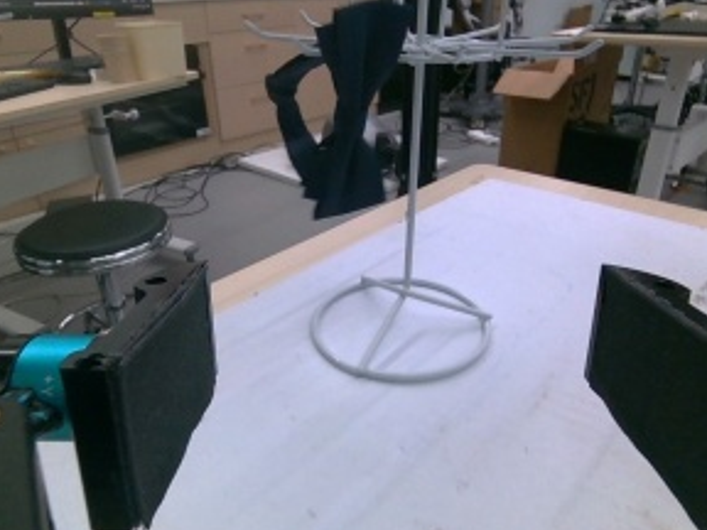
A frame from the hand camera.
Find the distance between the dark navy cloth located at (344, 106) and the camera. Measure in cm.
27.9 cm
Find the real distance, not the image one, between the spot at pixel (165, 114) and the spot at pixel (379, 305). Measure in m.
2.480 m
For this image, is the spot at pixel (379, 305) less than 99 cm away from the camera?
yes
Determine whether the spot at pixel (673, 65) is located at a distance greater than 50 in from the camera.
yes
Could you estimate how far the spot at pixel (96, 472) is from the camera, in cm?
6.7 cm
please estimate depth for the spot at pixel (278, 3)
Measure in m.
2.753 m
